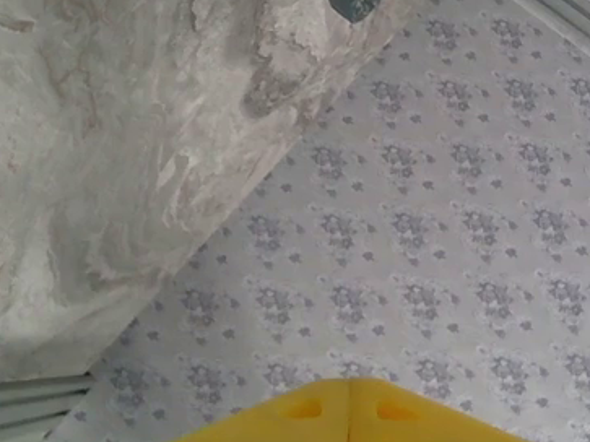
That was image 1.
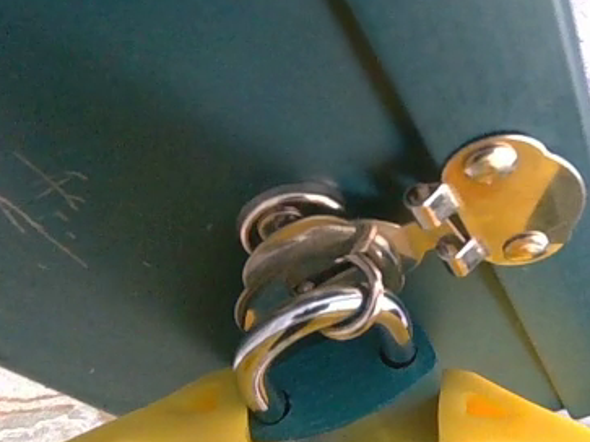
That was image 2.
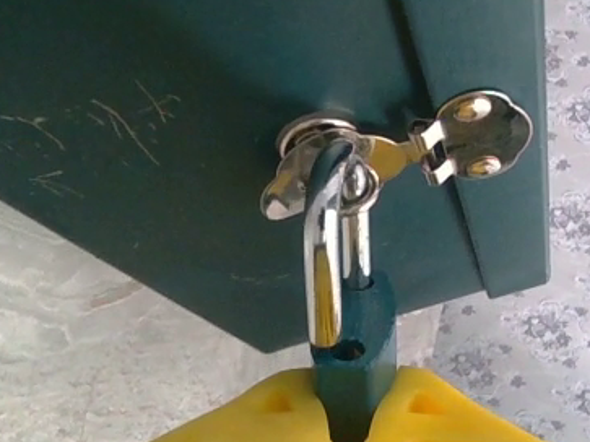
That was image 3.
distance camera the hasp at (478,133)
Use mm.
80
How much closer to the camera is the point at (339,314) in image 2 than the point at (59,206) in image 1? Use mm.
317
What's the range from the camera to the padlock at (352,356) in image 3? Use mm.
79
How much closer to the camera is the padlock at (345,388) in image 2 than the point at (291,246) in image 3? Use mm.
32
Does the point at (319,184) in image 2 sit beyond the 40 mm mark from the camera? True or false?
True
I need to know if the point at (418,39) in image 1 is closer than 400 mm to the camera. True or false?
False
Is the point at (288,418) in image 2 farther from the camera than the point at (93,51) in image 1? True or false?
False
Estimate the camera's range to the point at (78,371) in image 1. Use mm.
668
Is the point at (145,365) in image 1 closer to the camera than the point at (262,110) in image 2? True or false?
False
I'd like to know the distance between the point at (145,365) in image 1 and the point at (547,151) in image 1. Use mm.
551
